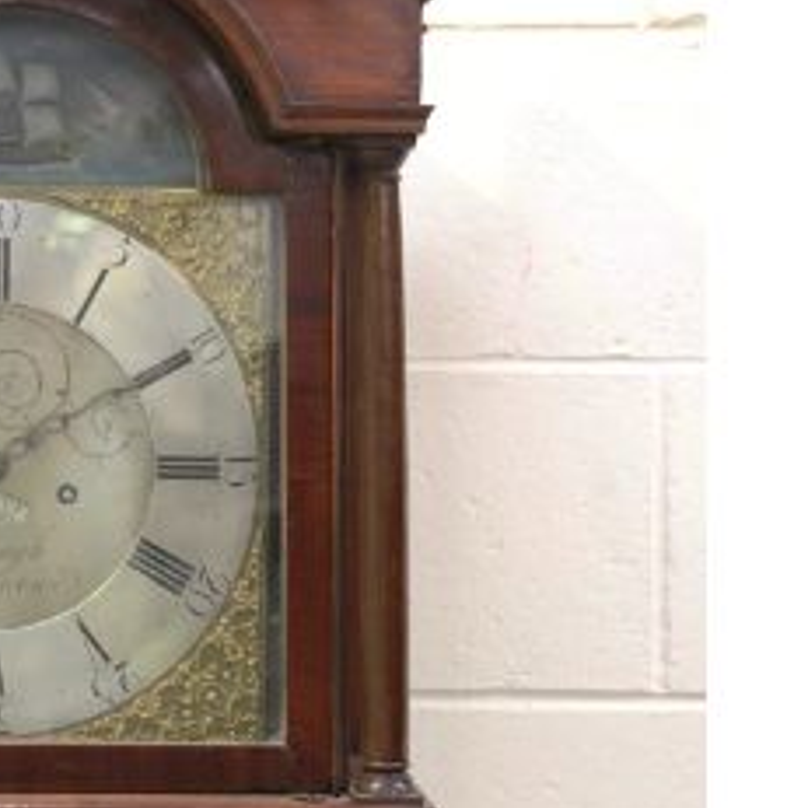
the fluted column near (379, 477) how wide I'd estimate 0.03m.
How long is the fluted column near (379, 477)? close to 0.38m
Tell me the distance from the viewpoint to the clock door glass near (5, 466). Depth: 1.66m.
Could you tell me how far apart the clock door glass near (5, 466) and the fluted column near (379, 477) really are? It's about 0.22m.
